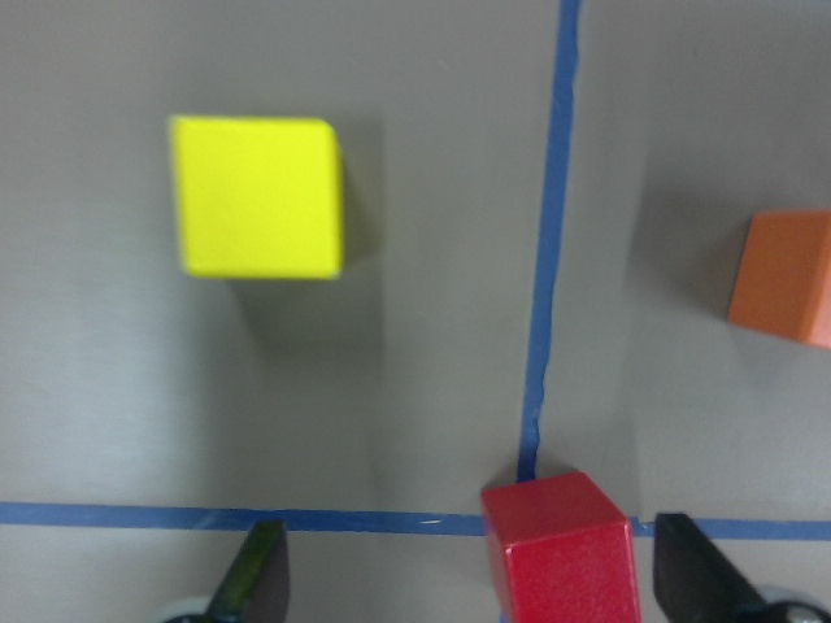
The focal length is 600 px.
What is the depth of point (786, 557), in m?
0.286
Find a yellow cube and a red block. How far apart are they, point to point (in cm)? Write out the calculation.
Yellow cube: at (257, 181), depth ≈ 19.4 cm
Red block: at (558, 535), depth ≈ 22.1 cm
Difference in the image plane ≈ 16.1 cm
Depth difference = 22.1 − 19.4 = 2.7 cm
Distance = √(difference in the image plane² + depth difference²) = √(16.1² + 2.7²) = 16.3 cm
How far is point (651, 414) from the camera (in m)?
0.269
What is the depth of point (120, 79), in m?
0.229
